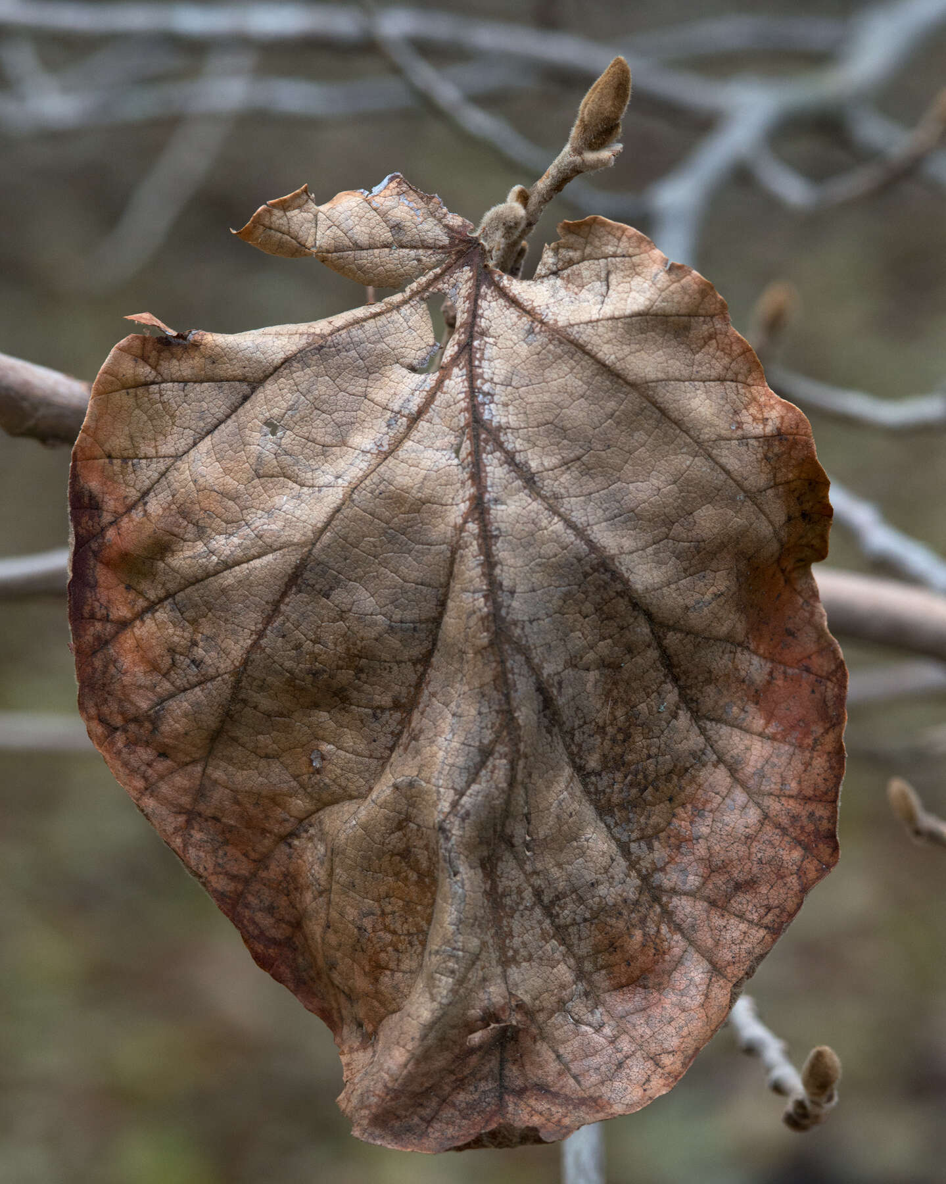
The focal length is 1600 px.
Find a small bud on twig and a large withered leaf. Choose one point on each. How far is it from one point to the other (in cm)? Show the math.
Small bud on twig: pixel (563, 167), depth ≈ 14.9 cm
Large withered leaf: pixel (469, 660), depth ≈ 15.0 cm
Gap in the image plane ≈ 4.7 cm
Depth gap = 15.0 - 14.9 = 0.1 cm
Straight-line distance = sqrt(gap in the image plane^2 + depth gap^2) = sqrt(4.7^2 + 0.1^2) = 4.7 cm
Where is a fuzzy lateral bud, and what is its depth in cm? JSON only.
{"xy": [601, 109], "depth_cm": 14.5}
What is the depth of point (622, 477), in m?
0.151
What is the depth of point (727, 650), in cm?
15.2
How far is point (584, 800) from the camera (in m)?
0.152
